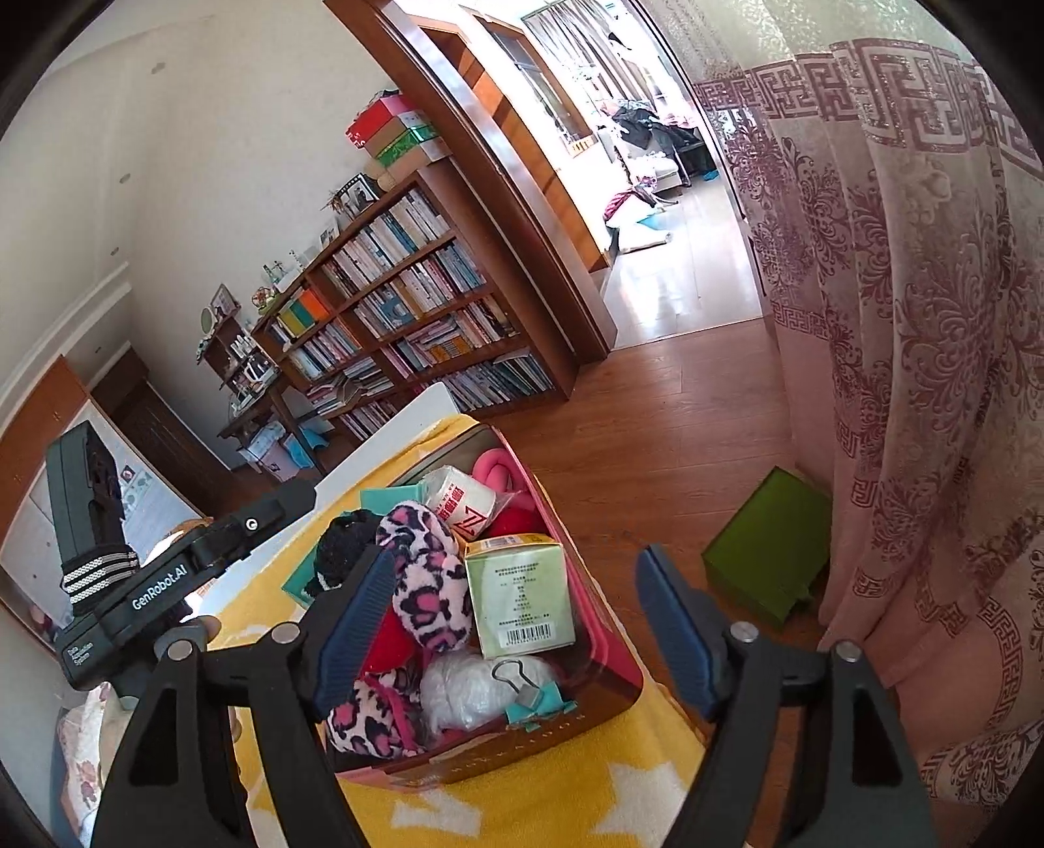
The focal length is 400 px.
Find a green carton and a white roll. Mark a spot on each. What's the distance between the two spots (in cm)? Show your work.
Green carton: pixel (522, 597), depth ≈ 17.2 cm
White roll: pixel (460, 503), depth ≈ 24.8 cm
Gap in the image plane ≈ 4.9 cm
Depth gap = 24.8 - 17.2 = 7.6 cm
Distance = √(gap in the image plane² + depth gap²) = √(4.9² + 7.6²) = 9.0 cm
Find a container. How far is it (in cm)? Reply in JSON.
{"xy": [607, 666], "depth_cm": 14.2}
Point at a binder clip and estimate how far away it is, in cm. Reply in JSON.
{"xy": [529, 692], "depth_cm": 13.7}
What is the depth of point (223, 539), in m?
0.14
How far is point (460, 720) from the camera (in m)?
0.15
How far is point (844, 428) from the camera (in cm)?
37.8
